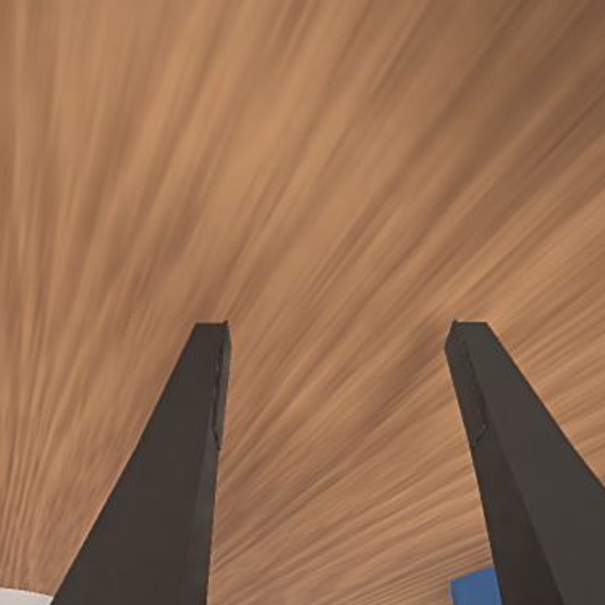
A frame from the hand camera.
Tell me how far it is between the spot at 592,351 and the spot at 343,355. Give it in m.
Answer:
0.071 metres
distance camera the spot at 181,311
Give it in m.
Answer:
0.130 metres
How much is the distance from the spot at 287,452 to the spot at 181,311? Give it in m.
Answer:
0.086 metres
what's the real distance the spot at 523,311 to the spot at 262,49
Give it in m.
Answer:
0.093 metres
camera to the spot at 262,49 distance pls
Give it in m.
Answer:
0.080 metres
